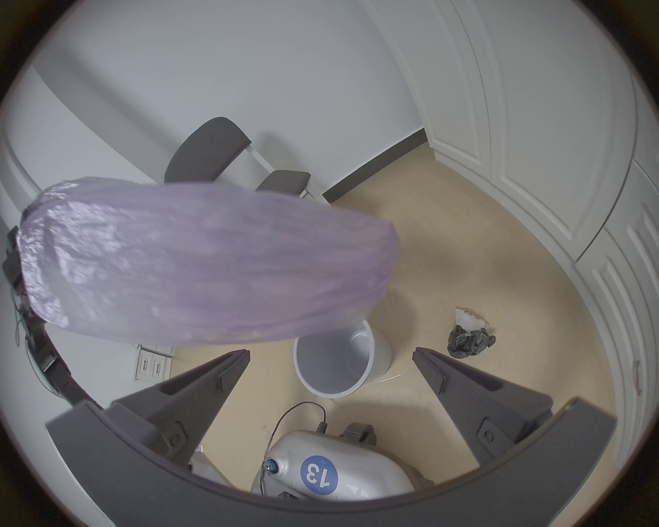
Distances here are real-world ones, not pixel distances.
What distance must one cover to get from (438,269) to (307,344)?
495 mm

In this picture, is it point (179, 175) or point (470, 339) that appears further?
point (179, 175)

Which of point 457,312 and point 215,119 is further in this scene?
point 215,119

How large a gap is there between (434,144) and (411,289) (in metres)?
0.690

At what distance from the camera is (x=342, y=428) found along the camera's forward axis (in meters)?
0.470

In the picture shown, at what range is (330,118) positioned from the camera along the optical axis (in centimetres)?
73.1

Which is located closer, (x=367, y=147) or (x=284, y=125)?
(x=284, y=125)

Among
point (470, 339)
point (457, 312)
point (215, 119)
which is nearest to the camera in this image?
point (470, 339)

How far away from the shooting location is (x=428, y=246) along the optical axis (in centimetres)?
61.2

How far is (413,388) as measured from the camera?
16.96 inches

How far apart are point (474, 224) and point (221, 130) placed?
3.408 ft

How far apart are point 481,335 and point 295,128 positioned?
1.073 m

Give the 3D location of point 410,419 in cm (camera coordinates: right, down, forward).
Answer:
(23.7, 45.0, 38.4)

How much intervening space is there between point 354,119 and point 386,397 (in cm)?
119.5

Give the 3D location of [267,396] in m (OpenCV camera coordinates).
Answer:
(-0.295, 0.626, 0.700)

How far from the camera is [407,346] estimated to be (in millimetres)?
501

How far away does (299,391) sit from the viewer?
2.066 feet

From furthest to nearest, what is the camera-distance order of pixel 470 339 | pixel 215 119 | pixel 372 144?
pixel 372 144, pixel 215 119, pixel 470 339

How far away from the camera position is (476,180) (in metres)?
0.557

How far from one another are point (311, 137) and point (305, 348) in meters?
0.946

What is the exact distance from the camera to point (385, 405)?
1.462 feet

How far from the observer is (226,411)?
784 mm

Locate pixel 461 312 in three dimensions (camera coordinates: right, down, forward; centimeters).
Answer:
(38.3, 13.8, 43.3)
